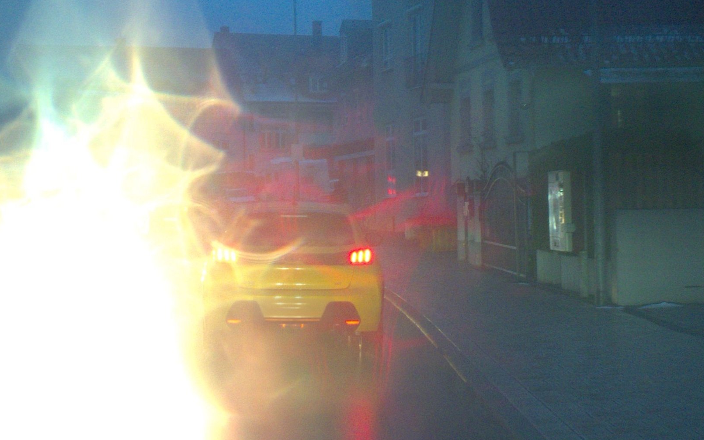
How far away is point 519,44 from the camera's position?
2973 centimetres

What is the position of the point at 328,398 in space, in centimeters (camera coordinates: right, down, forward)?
(-20, 156, 1306)

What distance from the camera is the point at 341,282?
1311 centimetres

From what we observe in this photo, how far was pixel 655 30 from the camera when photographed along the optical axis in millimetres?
30396

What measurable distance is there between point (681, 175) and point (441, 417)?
9.10 meters

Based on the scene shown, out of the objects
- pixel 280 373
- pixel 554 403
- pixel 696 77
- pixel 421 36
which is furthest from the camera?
pixel 421 36

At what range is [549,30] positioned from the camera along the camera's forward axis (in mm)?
30048

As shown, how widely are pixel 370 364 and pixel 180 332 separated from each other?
169 centimetres

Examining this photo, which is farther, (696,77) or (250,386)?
(696,77)

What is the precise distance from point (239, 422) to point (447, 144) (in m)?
32.1

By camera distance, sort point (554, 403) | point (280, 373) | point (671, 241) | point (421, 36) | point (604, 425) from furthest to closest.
point (421, 36)
point (671, 241)
point (280, 373)
point (554, 403)
point (604, 425)

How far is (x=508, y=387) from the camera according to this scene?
1152 cm

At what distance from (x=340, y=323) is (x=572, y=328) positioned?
12.5 feet

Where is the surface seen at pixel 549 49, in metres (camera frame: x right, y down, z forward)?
(3.93, -3.37, 29.69)

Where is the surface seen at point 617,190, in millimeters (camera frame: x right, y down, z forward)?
(3260, -365, 18332)

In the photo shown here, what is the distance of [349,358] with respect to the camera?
1306cm

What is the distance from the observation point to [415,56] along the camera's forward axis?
1878 inches

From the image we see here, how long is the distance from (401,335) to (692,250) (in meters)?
6.32

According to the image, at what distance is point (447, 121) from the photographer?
146ft

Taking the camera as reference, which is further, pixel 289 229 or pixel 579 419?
pixel 289 229

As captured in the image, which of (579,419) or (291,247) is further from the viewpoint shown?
(291,247)

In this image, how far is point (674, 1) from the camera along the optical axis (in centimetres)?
3106

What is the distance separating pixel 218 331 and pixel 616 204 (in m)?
6.85
